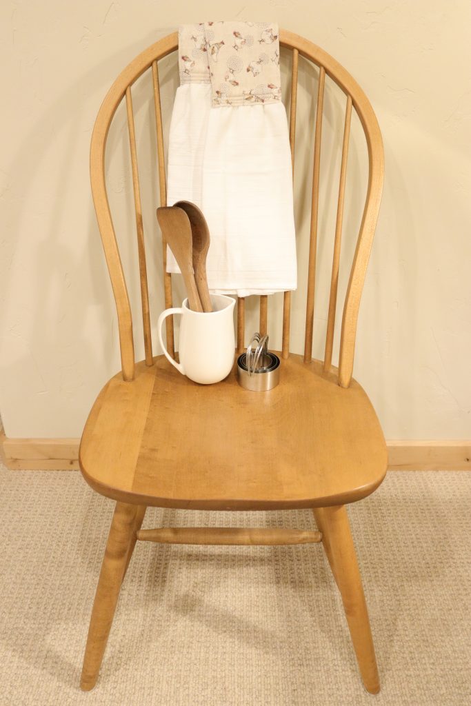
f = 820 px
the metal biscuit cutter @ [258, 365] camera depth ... 1.28 m
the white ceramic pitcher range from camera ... 1.23 m
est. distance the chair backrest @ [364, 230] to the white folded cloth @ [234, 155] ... 0.23 m
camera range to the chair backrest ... 1.23 m
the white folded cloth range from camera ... 1.27 m
